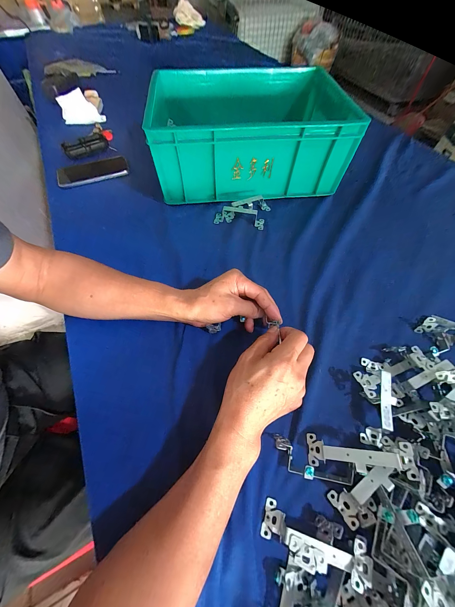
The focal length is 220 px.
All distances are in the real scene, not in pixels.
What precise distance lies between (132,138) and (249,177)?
49.28 inches

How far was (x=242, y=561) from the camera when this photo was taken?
0.218m

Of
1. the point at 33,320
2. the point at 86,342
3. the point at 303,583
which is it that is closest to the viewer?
the point at 303,583

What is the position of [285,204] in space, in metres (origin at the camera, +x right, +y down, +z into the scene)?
(0.131, -0.224, 0.492)

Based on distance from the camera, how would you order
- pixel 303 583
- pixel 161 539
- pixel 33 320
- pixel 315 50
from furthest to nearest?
pixel 315 50 → pixel 33 320 → pixel 303 583 → pixel 161 539

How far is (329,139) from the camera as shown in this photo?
0.397 metres

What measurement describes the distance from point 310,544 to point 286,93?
0.866m

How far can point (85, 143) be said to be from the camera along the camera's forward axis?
582 millimetres

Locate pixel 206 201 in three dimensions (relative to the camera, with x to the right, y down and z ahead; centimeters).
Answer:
(-4.9, -23.5, 50.1)

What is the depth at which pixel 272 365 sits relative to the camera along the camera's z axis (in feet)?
0.755

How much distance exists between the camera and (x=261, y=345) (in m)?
0.266

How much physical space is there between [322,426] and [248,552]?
5.89 inches

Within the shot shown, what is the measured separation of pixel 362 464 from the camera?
22.2 centimetres

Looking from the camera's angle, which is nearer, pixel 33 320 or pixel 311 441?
pixel 311 441

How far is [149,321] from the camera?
34.2 centimetres

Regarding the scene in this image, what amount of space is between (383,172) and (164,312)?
2.104 ft

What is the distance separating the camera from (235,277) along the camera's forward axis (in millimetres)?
291

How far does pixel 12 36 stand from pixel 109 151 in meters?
1.384

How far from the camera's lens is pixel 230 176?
0.452 m

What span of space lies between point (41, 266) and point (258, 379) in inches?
12.82

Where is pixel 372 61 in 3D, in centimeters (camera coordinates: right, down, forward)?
(120.7, -201.1, 181.0)

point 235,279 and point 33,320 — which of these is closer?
point 235,279

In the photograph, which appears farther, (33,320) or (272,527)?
(33,320)
